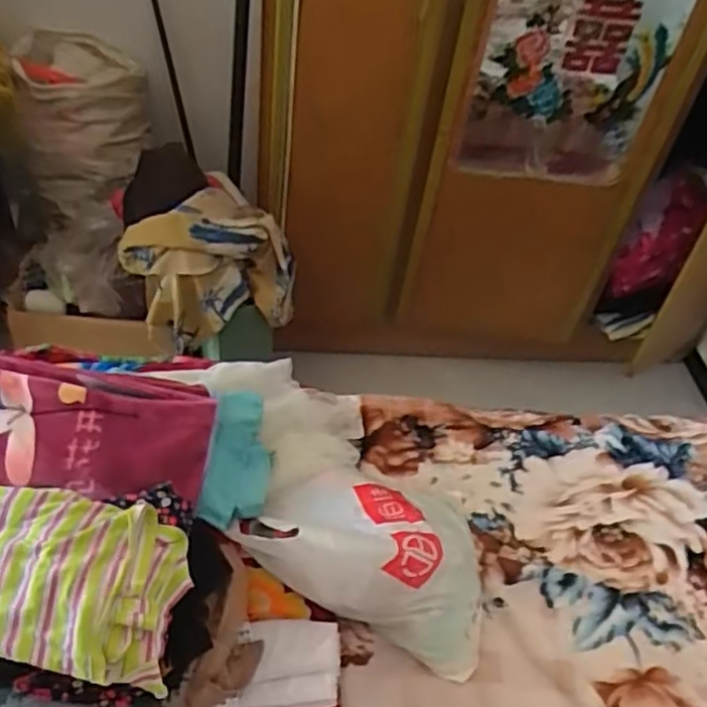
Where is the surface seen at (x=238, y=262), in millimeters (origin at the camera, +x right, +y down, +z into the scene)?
(-248, -188, 1535)

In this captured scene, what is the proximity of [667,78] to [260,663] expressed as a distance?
4.229ft

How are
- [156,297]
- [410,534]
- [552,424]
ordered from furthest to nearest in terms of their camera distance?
[156,297] → [552,424] → [410,534]

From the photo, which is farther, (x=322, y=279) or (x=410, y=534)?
(x=322, y=279)

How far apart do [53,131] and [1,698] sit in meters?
1.513

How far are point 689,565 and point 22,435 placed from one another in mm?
904

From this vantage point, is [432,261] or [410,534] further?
[432,261]

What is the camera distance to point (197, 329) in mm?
1587

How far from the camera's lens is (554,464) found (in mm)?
1120

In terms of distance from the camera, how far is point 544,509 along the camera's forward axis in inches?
41.98

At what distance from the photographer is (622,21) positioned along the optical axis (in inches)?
53.26

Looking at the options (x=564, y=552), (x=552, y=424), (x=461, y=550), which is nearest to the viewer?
(x=461, y=550)

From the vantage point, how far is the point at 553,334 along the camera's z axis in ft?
6.251

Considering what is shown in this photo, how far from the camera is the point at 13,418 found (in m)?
0.827

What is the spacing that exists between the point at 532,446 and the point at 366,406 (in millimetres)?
266

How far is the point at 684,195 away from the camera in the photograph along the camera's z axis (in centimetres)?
169.9

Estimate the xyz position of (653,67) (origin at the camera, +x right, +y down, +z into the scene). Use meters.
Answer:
(0.531, -0.502, 1.425)

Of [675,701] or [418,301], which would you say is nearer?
[675,701]

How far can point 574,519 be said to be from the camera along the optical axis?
1059 millimetres

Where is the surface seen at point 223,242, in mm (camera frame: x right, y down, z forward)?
(-280, -231, 1535)

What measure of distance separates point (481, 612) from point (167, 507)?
0.440 m

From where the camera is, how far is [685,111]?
1.546 m

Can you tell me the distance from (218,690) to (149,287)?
0.999 meters
